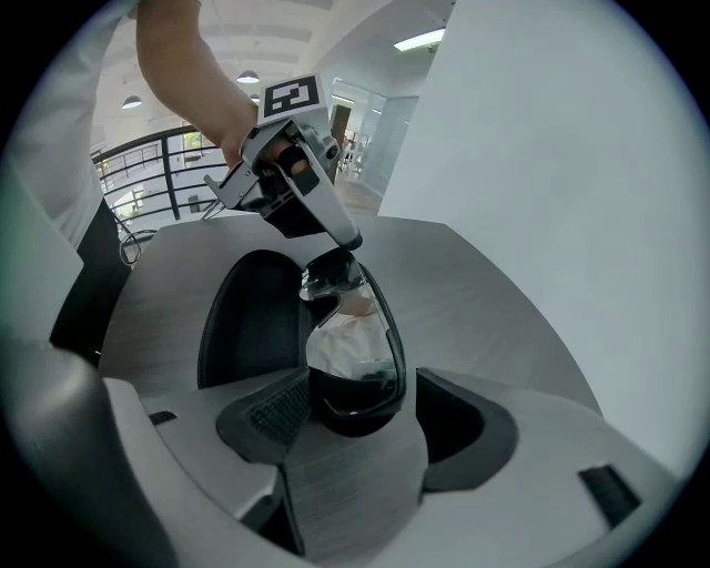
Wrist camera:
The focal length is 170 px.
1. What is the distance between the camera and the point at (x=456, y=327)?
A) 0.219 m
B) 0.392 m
A) 0.219 m
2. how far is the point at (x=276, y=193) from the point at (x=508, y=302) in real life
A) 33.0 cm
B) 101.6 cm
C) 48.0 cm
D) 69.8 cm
C) 48.0 cm
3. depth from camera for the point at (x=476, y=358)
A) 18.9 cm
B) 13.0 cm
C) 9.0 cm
A) 18.9 cm
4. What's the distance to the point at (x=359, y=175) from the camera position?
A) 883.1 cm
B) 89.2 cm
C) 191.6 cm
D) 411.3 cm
D) 411.3 cm
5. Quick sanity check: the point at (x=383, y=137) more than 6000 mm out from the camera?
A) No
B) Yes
A) No
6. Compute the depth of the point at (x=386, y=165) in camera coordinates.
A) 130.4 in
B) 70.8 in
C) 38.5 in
A) 130.4 in
